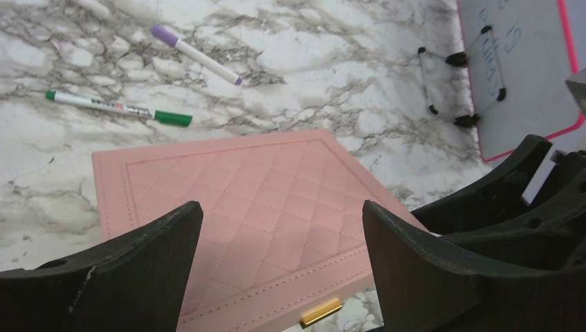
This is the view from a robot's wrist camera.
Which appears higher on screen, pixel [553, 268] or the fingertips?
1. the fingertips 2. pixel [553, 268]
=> 1.
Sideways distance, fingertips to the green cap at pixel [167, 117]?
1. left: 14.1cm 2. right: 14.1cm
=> 1.
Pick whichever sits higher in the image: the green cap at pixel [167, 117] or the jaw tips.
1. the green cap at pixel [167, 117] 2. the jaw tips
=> 1.
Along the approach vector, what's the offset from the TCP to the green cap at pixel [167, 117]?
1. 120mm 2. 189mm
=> 2.
